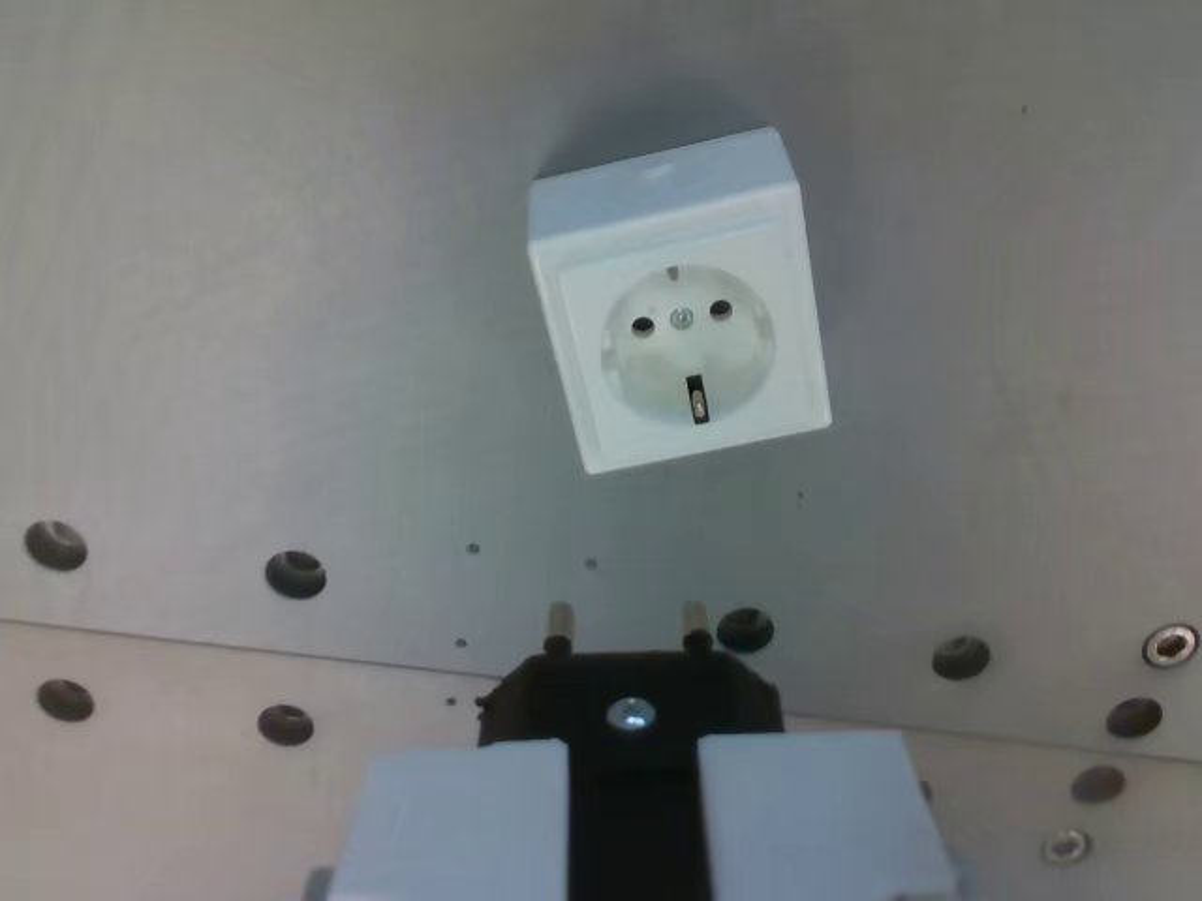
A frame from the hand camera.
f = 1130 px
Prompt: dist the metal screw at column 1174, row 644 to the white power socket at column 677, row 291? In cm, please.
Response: Around 21.4 cm.

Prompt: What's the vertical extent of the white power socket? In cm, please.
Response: Around 5.1 cm.

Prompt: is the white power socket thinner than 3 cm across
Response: No.

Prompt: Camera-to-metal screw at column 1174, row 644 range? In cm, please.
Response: Around 36.4 cm.

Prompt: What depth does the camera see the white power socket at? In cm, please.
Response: Around 26.6 cm.

